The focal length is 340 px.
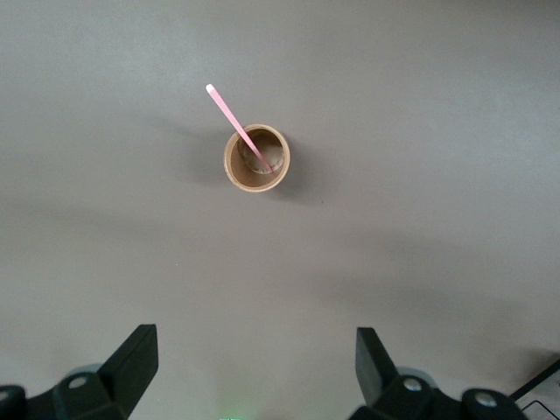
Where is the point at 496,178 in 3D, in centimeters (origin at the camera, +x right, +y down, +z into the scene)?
(34.0, -5.3, 53.2)

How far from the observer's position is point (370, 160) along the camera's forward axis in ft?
1.742

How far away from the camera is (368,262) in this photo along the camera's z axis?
57.2cm

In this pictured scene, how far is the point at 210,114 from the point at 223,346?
41.0 centimetres

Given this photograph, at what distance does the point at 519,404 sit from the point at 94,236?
2.715 ft

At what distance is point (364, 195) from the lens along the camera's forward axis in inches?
21.45

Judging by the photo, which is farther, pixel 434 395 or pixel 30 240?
pixel 30 240

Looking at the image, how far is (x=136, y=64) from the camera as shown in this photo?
507mm

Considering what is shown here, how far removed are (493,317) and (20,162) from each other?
0.844m

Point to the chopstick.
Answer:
(235,121)

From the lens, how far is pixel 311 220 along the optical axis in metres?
0.557

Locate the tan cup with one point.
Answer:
(255, 158)

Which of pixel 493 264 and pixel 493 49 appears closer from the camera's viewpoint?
pixel 493 49

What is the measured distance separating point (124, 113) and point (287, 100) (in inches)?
10.00

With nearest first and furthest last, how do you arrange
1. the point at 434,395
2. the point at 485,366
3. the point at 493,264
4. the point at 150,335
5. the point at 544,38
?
1. the point at 434,395
2. the point at 150,335
3. the point at 544,38
4. the point at 493,264
5. the point at 485,366

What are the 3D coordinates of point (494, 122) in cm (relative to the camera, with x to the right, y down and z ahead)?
(32.4, -13.6, 51.2)

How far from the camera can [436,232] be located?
0.556 m

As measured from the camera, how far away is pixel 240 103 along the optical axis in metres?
0.516

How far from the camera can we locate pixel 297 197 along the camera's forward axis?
21.60 inches
